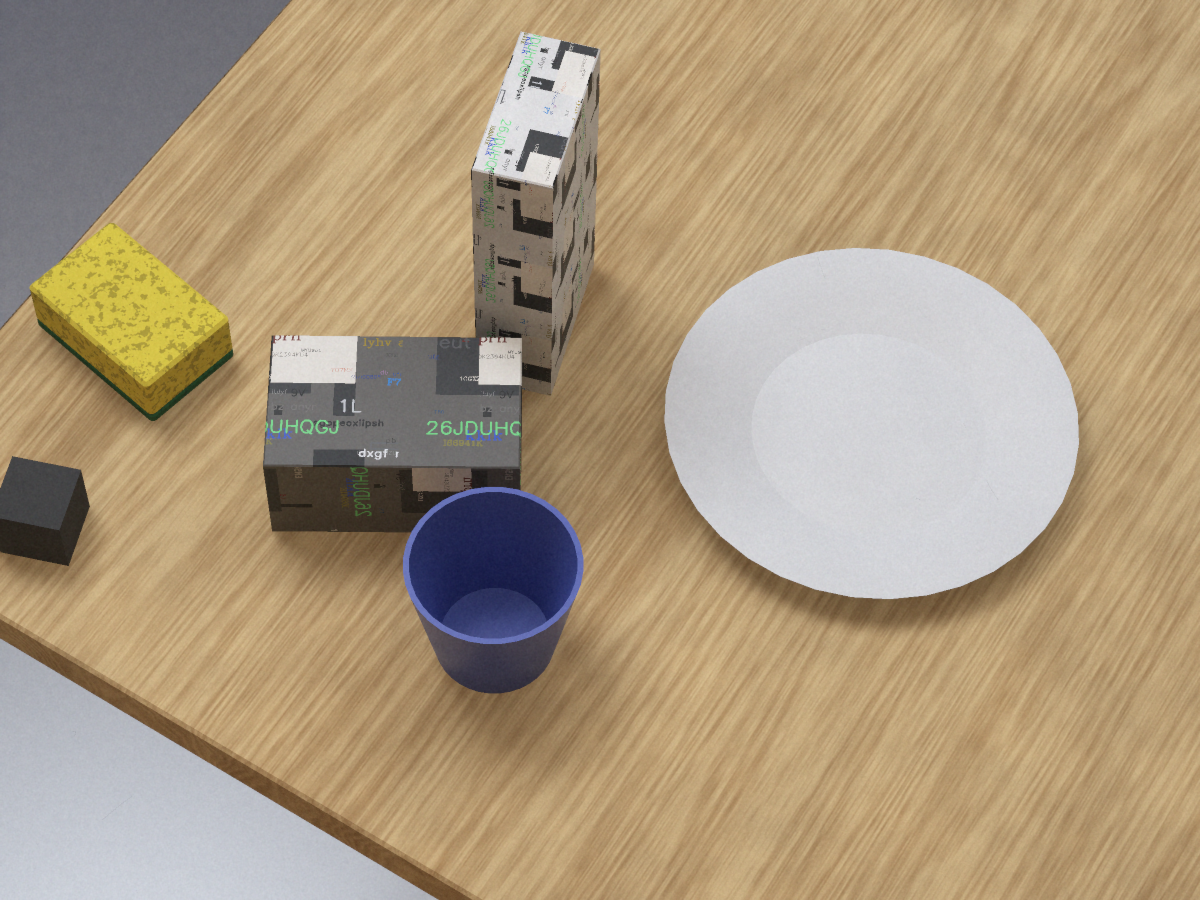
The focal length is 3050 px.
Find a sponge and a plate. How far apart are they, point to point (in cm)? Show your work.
Sponge: pixel (132, 321), depth ≈ 162.1 cm
Plate: pixel (871, 423), depth ≈ 163.6 cm
Difference in the image plane ≈ 39.8 cm
Depth difference = 163.6 - 162.1 = 1.5 cm
Distance = √(difference in the image plane² + depth difference²) = √(39.8² + 1.5²) = 39.8 cm
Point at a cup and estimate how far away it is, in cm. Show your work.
Location: (493, 584)
Edge pixels: (460, 492), (541, 673)
Apparent span = √((541 - 460)² + (673 - 492)²) = 198 px
Actual span ≈ 10.2 cm
Depth = focal length · actual span / apparent span = 3050 · 10.2 / 198 = 157.1 cm
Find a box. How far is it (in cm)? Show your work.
Location: (387, 427)
Edge pixels: (265, 433), (521, 435)
Apparent span = √((521 - 265)² + (435 - 433)²) = 256 px
Actual span ≈ 13.0 cm
Depth = focal length · actual span / apparent span = 3050 · 13.0 / 256 = 154.9 cm
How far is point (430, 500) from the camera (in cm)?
157.0
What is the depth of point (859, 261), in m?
1.676
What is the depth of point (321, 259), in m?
1.690
